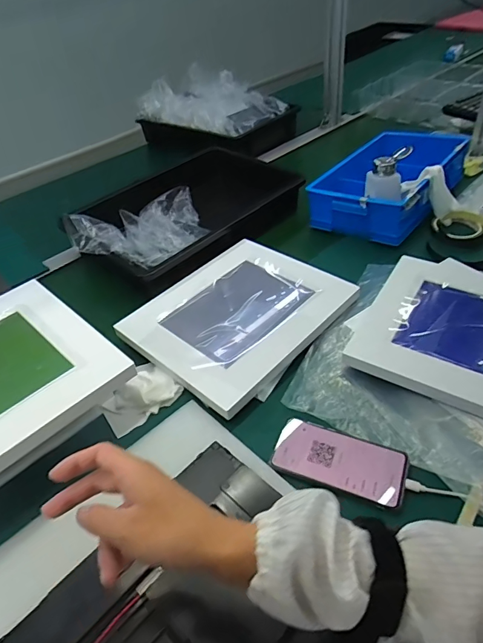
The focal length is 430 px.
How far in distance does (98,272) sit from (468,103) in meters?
0.927

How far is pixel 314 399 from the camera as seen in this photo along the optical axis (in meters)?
0.564

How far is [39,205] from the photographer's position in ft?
3.790

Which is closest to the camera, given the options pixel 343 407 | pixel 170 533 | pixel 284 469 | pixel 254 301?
pixel 170 533

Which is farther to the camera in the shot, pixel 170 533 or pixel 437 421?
pixel 437 421

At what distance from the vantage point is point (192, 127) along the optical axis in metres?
1.118

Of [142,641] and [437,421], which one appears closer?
[142,641]

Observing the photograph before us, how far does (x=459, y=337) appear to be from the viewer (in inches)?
23.14

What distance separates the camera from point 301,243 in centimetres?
88.6

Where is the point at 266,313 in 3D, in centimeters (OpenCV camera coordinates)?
(3.7, -1.1, 65.5)

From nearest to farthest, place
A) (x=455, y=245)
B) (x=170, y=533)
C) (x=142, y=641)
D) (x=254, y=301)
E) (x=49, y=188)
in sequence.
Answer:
(x=170, y=533) → (x=142, y=641) → (x=254, y=301) → (x=455, y=245) → (x=49, y=188)

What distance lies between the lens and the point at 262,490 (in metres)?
0.467

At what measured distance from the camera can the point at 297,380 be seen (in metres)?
0.580

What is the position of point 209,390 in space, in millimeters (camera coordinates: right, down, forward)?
(-42, 88, 556)

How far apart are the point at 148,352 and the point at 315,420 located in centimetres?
25.2

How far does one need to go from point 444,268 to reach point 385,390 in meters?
0.253

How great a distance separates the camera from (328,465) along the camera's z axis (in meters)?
0.493

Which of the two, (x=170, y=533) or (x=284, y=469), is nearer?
(x=170, y=533)

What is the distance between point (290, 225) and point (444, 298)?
14.97 inches

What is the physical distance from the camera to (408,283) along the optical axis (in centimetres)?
63.9

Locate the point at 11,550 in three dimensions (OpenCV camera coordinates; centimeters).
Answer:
(-35.9, 35.7, 67.4)

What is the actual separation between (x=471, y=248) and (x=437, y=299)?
201 mm

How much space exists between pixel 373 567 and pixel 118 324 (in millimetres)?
497
